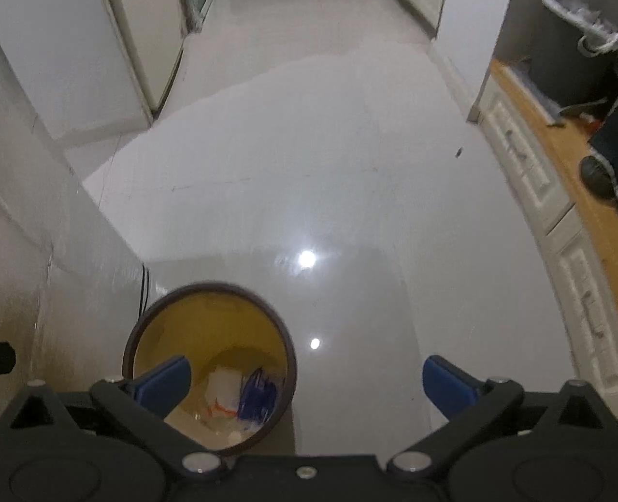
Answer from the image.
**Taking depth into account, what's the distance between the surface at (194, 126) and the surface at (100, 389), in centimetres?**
114.5 cm

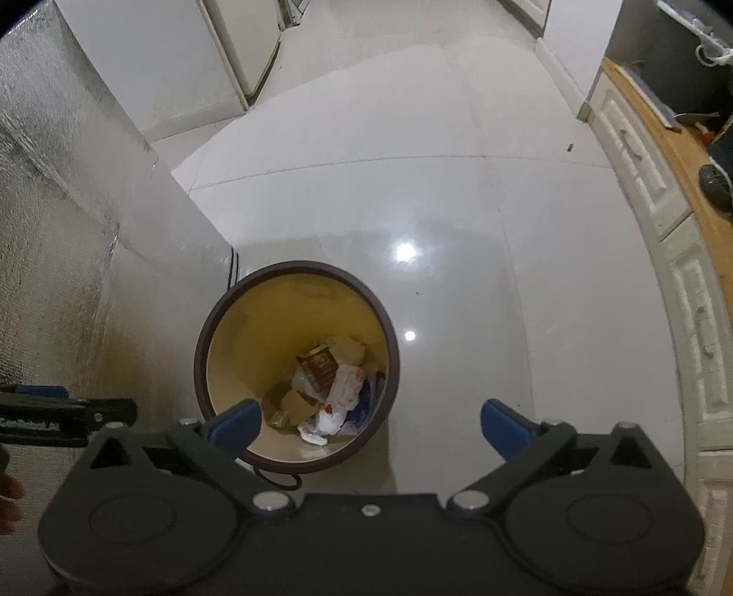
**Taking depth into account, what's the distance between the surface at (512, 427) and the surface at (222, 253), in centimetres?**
67.6 cm

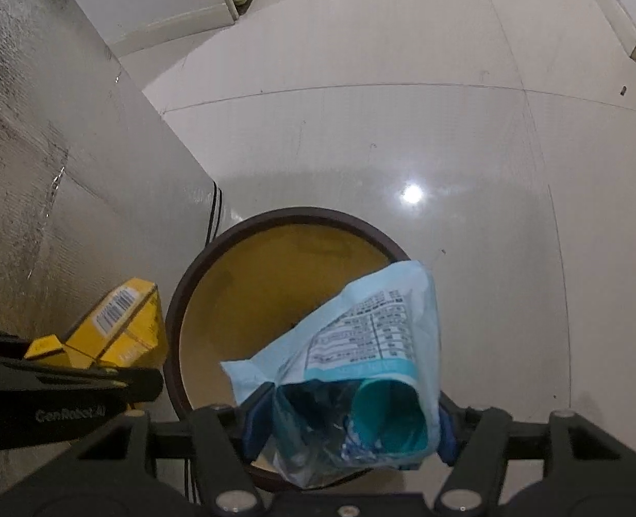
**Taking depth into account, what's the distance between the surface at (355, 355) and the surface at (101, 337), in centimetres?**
15.4 cm

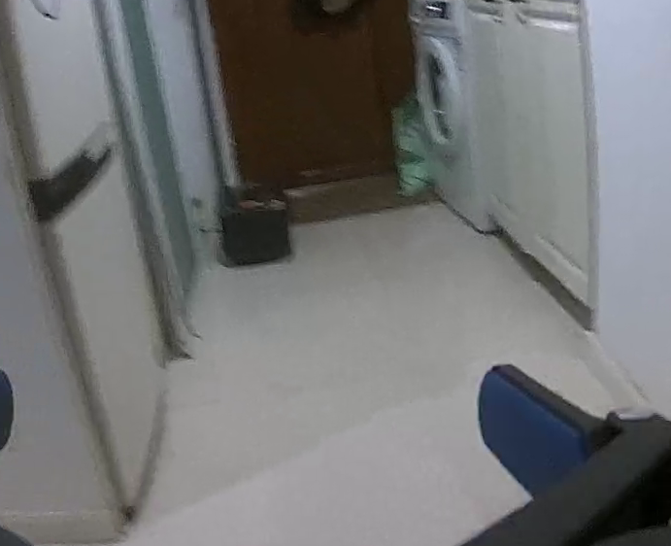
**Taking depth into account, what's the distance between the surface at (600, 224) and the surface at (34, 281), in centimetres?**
115.9 cm

